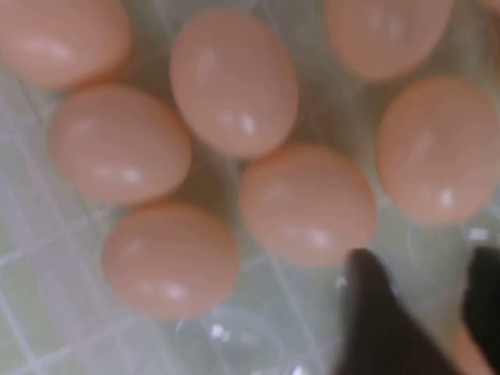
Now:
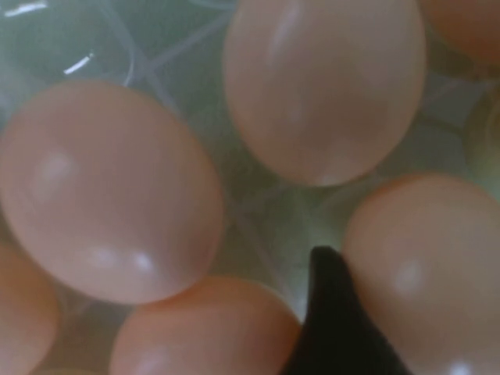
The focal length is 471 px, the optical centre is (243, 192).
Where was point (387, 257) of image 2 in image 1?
[422, 125]
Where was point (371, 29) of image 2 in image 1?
out of view
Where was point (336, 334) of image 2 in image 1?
on the gripper
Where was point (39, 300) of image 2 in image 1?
[184, 142]
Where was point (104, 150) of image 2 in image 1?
[251, 37]
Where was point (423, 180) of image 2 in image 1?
[450, 84]
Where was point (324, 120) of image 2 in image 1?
[393, 30]
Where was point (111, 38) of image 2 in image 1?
out of view
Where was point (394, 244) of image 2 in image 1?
[427, 117]
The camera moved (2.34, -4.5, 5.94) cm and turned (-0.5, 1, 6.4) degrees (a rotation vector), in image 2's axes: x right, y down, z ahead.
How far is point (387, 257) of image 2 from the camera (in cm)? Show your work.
Same point in image 1: (422, 125)
Lens distortion: small
With the camera's turn undone = (422, 125) rotated by (0.5, -1, -6.4) degrees = (404, 102)
Shift in y = 102 - 257 = -155 px
Pixels from centre = 102 - 192 = -90 px
Depth = (focal length * move down - pixels from centre * move ahead) / shift = (471 * (-4.5) - (-90) * 5.94) / (-155) = (-2119.5 - (-534.6)) / (-155) = -1584.9 / (-155) = 10.2 cm
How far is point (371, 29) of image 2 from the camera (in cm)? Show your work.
Same point in image 1: out of view, so can't triangulate
Estimated depth: about 9.4 cm
